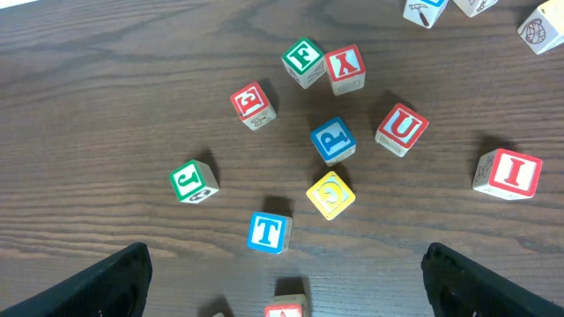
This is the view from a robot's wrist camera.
<question>Someone wants to drag the pale block located at column 192, row 179 to the yellow cube located at column 331, row 196. Do they drag it right or left in the picture?</question>
<answer>right</answer>
<question>Is the yellow cube located at column 331, row 196 too wide for gripper fingers that max out at 5.6cm? Reply YES or NO.</question>
<answer>NO</answer>
